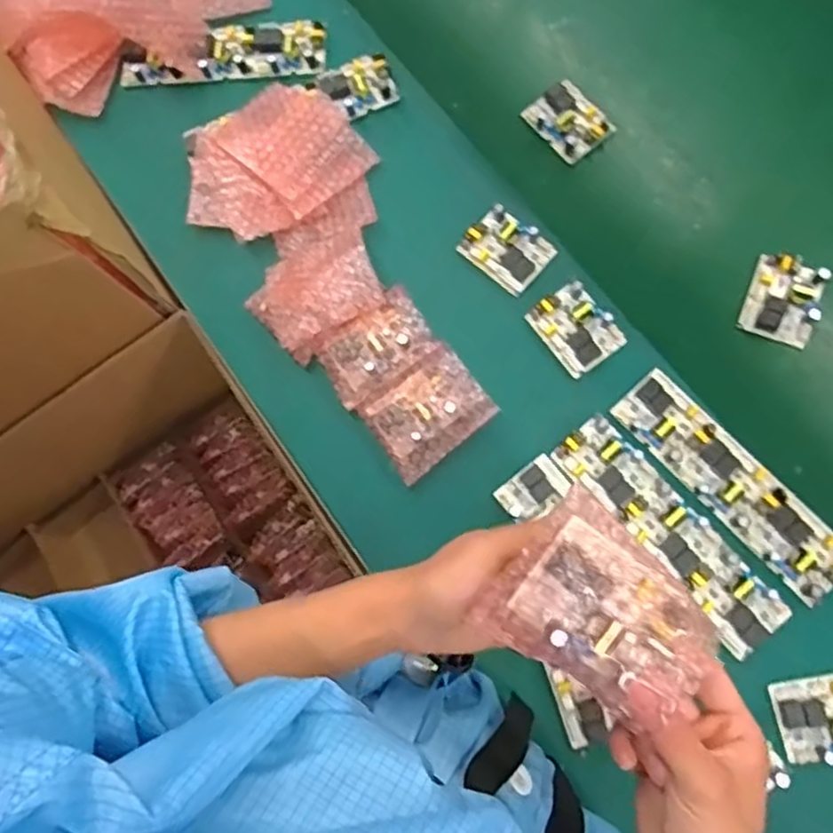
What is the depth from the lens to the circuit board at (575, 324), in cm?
68.8
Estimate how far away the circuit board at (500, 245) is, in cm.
71.2
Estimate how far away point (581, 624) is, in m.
0.360
